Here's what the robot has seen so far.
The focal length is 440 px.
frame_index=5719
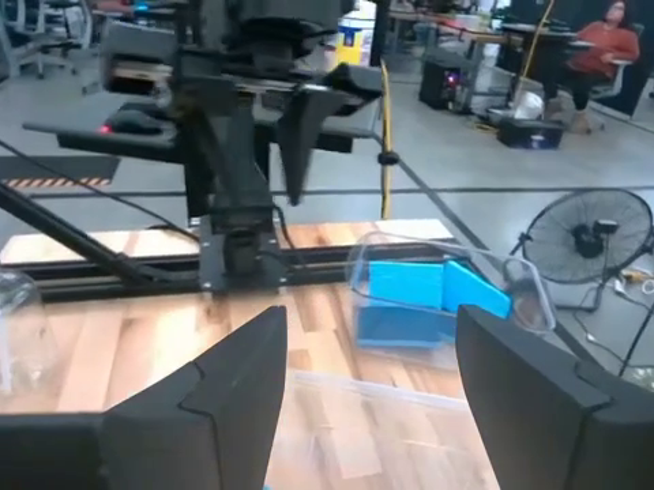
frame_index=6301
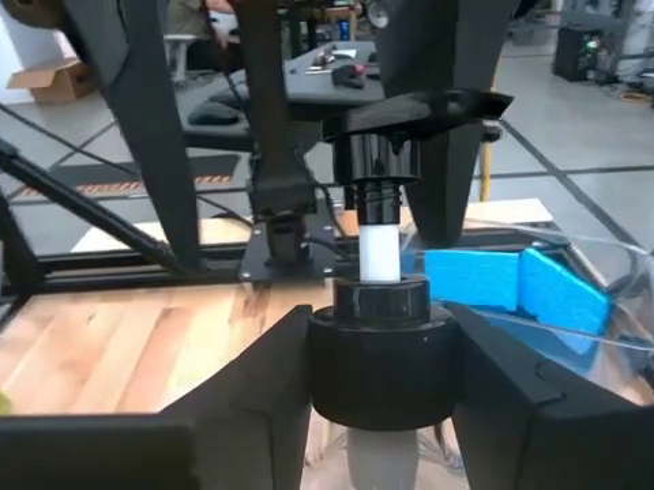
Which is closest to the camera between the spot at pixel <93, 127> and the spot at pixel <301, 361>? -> The spot at pixel <301, 361>.
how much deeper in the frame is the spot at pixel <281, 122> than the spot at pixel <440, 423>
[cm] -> 39 cm.
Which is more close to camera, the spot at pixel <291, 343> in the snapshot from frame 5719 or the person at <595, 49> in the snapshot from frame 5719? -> The spot at pixel <291, 343> in the snapshot from frame 5719.
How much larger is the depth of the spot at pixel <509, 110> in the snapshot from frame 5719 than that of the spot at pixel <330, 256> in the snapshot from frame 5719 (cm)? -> 364 cm.
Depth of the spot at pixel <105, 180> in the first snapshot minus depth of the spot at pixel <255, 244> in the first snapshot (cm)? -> 221 cm.
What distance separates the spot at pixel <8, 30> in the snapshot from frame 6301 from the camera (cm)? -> 469 cm.
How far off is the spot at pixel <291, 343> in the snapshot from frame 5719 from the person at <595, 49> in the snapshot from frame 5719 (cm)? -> 494 cm.
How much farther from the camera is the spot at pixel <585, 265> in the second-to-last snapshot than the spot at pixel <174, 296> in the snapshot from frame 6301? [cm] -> 141 cm.
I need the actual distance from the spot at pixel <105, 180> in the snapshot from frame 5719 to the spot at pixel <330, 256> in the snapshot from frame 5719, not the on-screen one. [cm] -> 259 cm.
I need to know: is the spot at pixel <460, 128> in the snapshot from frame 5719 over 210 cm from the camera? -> Yep.
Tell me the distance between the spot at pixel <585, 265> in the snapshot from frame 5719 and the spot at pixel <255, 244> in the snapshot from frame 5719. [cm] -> 189 cm.
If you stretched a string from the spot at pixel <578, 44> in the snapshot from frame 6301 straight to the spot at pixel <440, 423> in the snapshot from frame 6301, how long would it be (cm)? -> 530 cm.
